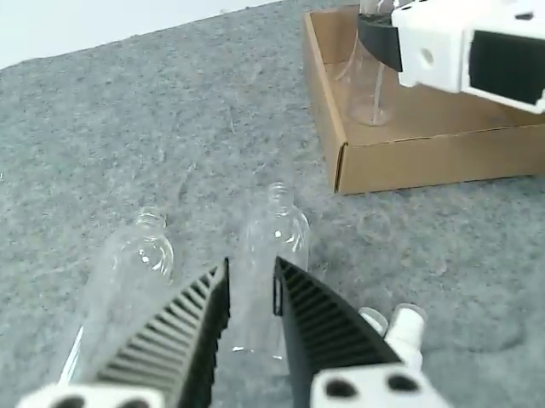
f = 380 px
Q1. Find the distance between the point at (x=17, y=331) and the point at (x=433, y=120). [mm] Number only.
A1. 370

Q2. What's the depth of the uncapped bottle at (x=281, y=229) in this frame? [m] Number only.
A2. 0.283

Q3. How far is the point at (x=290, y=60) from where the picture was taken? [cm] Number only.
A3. 42.1

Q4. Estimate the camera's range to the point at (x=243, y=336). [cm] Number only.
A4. 23.6

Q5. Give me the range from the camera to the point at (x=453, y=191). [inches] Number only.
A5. 11.5

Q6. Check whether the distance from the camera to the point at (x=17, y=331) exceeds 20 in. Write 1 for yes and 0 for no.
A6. 0

